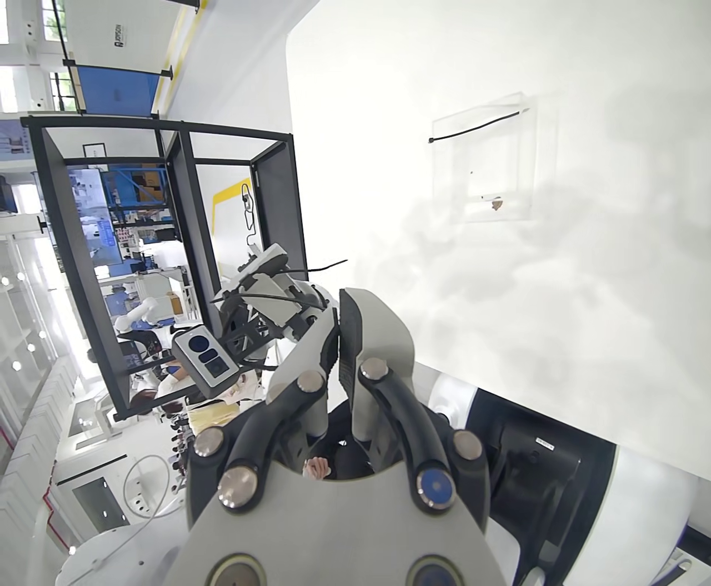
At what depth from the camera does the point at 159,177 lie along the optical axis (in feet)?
11.21

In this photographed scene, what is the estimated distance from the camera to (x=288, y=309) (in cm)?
20.8

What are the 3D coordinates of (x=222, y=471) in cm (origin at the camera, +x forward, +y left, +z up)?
(6.4, 3.0, -4.4)

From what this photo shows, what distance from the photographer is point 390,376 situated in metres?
0.08

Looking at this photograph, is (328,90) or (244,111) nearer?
(328,90)

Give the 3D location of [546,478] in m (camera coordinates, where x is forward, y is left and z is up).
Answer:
(0.607, -0.488, -0.454)

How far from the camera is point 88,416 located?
3779 mm

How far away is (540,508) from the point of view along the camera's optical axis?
1.979 feet

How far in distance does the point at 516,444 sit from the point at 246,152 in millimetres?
2273

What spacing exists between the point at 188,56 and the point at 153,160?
100.70 inches

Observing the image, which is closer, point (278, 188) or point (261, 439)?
point (261, 439)

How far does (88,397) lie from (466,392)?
5566 millimetres

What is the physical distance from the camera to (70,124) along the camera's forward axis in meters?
0.58

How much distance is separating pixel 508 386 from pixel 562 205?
0.23m

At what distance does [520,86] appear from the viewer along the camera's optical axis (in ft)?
0.83

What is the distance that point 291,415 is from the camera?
0.244ft

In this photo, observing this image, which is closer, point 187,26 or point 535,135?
point 535,135
